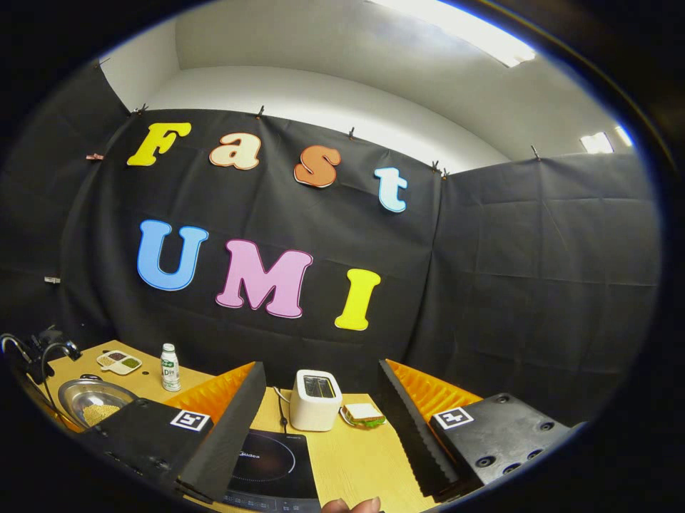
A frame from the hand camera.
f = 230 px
depth check: the surface at (173, 301) vs the surface at (449, 182), which is farther
=> the surface at (449, 182)
Is it more than 41 centimetres from the camera to the surface at (193, 130)?
=> yes
Need depth of the surface at (489, 125) from the camera.
=> 169.1 centimetres
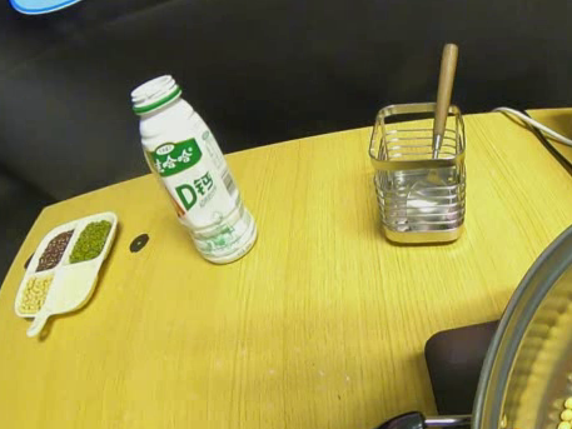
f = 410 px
depth check: the surface at (448, 11) vs the surface at (100, 308), which is farther
=> the surface at (448, 11)
Is it more than 20 centimetres from the camera to the surface at (513, 218)?
=> yes
Need depth of the surface at (107, 186) from the camera.
=> 66.2 centimetres
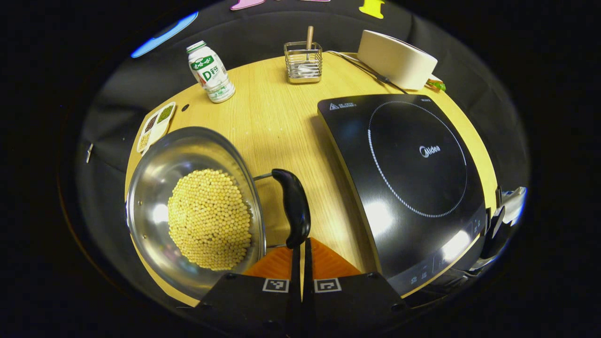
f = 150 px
depth check: the surface at (247, 221) vs the surface at (390, 211), which is farther
=> the surface at (247, 221)
Is it more than 10 centimetres from the camera to the surface at (232, 125)?
=> yes
Need depth of the surface at (363, 79) from the camera.
=> 28.4 centimetres
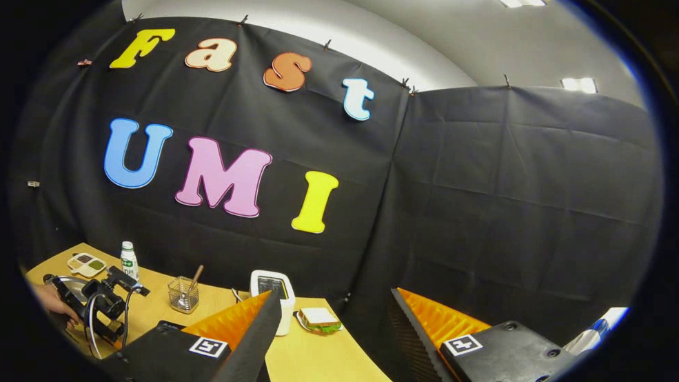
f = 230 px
depth check: the surface at (252, 187) vs the surface at (350, 145), which is farther
=> the surface at (350, 145)
Is it more than 42 centimetres from the camera to the surface at (232, 174)?
=> yes
Need depth of the surface at (330, 320) from the camera.
=> 57.9 centimetres
